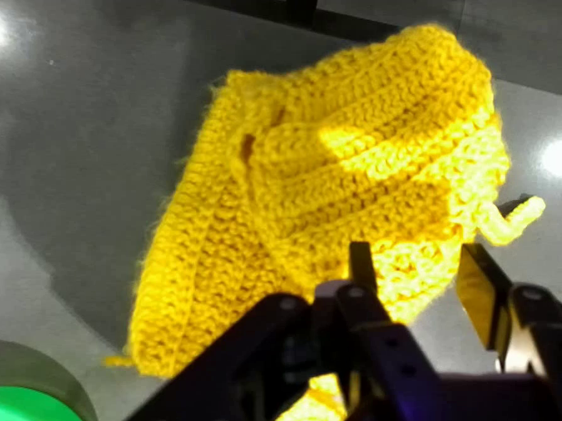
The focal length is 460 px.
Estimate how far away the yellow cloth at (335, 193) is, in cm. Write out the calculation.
Physical size ≈ 18.1 cm
Opposite edges: (153, 237), (506, 152)
Size in the image = √((506 - 153)² + (237 - 152)²) = 363 px
Distance from the camera = focal length × physical size / size in the image = 460 × 18.1 / 363 = 22.9 cm
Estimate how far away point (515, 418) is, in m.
0.085
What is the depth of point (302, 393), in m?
0.122
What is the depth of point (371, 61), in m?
0.226
